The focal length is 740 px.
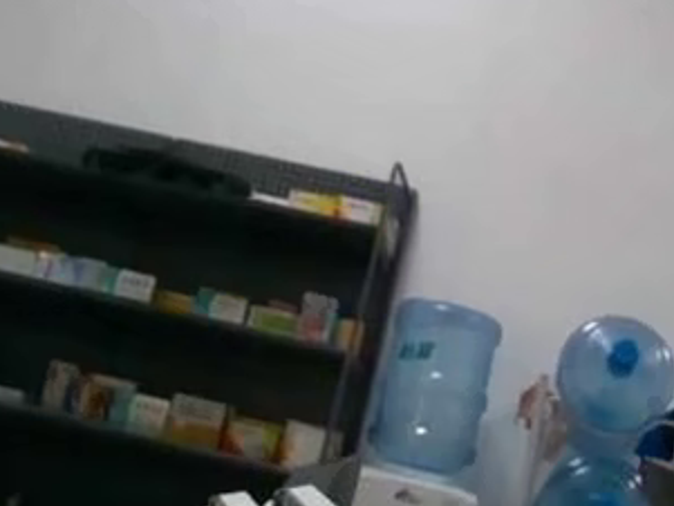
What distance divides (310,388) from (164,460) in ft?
1.406

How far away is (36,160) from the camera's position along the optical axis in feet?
6.806

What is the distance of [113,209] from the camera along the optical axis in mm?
2283

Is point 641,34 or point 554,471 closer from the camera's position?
point 554,471

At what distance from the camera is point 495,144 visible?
215.5 centimetres

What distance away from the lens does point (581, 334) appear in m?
1.615

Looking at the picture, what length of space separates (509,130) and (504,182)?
0.529 ft

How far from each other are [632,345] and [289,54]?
1.415 metres

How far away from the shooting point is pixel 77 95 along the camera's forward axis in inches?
96.61

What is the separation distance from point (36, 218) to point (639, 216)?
5.758 ft

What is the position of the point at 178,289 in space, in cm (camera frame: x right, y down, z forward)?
(-43.7, 10.9, 219.7)

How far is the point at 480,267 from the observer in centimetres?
207.5

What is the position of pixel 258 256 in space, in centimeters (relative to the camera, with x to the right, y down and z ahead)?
(-21.1, 1.2, 217.3)

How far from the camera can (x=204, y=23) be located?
2.437 metres

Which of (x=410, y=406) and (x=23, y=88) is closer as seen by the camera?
(x=410, y=406)

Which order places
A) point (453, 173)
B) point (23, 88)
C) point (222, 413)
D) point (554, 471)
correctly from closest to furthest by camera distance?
point (554, 471)
point (222, 413)
point (453, 173)
point (23, 88)

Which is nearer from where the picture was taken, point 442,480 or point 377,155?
point 442,480

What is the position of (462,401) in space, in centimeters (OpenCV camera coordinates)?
(30.0, 35.2, 169.9)

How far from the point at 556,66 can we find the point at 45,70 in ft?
5.180

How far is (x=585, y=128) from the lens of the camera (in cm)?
211.3

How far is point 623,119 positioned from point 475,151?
1.480 feet

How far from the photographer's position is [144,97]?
241.0 centimetres

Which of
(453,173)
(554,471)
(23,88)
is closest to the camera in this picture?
(554,471)
